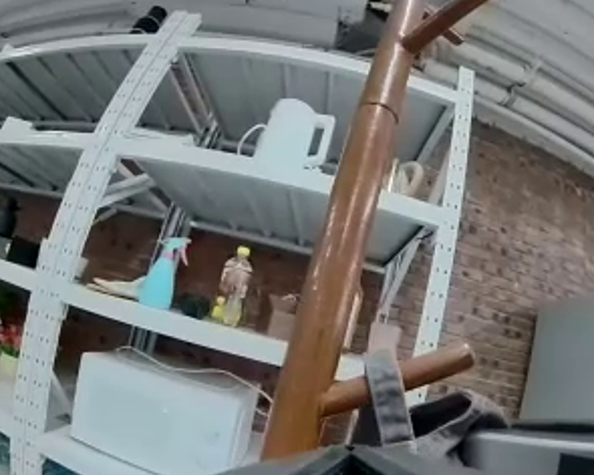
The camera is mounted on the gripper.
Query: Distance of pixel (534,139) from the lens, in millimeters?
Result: 1545 millimeters.
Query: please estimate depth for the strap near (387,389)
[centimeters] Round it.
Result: 14 centimeters.
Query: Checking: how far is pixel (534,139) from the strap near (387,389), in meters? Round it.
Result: 2.10 meters.
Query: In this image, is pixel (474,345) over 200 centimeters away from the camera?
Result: No.
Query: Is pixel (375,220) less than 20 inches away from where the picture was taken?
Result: No.
